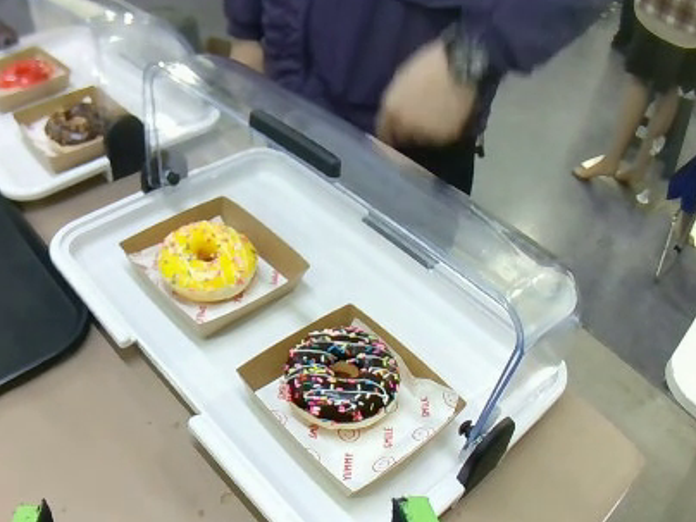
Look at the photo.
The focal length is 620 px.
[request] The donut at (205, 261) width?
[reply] Around 9.2 cm.
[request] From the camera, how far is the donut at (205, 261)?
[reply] Around 60.5 cm.
